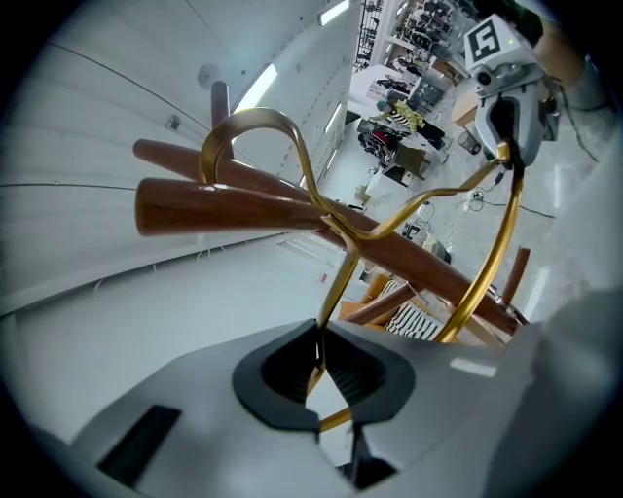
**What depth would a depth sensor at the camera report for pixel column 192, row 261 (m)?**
Looks like 1.41 metres.

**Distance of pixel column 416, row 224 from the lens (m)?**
It's roughly 1.97 metres from the lens.

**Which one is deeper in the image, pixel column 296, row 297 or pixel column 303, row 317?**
I think pixel column 296, row 297.

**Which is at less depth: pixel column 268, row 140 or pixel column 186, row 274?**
That's pixel column 186, row 274.

